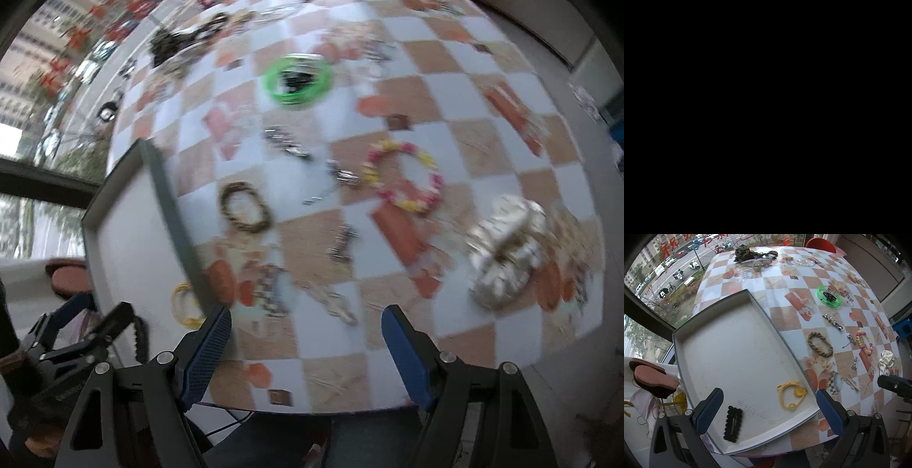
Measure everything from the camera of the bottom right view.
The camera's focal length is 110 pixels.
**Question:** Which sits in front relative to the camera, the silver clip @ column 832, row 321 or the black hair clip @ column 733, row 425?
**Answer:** The black hair clip is nearer.

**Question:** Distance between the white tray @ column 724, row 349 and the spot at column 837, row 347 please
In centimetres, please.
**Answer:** My estimate is 24.7 centimetres.

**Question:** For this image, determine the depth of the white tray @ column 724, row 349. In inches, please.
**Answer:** About 8.4 inches.

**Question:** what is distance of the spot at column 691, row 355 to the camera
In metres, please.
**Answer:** Looks like 0.209 metres.

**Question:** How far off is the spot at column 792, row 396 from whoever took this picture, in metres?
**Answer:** The camera is 0.195 metres from the spot at column 792, row 396.

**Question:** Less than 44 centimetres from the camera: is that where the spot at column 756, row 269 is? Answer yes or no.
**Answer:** yes

